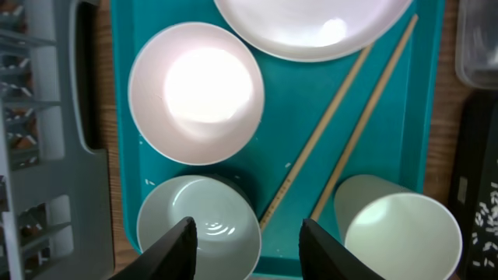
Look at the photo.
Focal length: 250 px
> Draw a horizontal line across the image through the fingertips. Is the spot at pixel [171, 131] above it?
yes
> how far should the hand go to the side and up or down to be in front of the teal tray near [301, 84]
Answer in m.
right by 0.052; up by 0.017
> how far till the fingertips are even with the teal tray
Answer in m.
0.175
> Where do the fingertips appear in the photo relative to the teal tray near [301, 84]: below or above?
below
